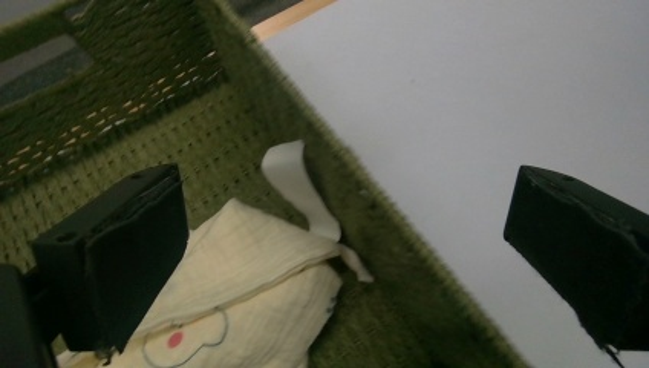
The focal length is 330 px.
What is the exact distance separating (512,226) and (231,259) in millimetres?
174

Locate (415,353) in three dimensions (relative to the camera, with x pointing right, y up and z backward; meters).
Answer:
(0.059, -0.110, -0.216)

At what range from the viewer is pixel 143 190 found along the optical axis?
7.5cm

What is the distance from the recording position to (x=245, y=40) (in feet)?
0.60

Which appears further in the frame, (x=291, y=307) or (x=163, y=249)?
(x=291, y=307)

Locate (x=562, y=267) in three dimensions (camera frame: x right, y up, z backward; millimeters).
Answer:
(53, -19, -74)

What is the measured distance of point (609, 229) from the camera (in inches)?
2.42

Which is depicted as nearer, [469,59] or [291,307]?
[291,307]

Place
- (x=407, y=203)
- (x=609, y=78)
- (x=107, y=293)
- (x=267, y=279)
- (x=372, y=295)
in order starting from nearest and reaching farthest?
1. (x=107, y=293)
2. (x=267, y=279)
3. (x=372, y=295)
4. (x=407, y=203)
5. (x=609, y=78)

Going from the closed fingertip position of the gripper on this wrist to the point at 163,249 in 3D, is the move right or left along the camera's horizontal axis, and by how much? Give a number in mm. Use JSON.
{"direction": "left", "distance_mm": 43}

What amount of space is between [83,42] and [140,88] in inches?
2.25

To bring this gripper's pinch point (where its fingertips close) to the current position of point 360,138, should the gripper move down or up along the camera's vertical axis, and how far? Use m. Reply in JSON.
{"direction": "up", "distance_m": 0.034}

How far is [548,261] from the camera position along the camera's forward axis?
7.8 centimetres

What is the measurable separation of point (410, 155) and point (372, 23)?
154 millimetres

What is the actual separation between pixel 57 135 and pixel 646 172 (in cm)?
47.8

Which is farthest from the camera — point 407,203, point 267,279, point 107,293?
point 407,203

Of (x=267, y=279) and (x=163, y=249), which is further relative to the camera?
(x=267, y=279)

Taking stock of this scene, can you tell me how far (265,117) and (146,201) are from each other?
18.6cm

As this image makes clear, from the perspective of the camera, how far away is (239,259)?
0.712ft

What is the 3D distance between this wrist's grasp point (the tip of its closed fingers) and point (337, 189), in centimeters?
7.4

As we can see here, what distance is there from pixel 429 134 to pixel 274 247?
16.3 centimetres

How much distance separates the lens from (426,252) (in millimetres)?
129

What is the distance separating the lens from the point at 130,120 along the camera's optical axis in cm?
29.9

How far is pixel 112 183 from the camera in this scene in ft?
0.91

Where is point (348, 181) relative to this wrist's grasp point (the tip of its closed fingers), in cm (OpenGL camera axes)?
(0.6, -0.3, -5.0)

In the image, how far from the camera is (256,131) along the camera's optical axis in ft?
0.95

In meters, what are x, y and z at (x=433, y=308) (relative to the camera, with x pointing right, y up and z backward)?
(0.050, -0.057, -0.153)
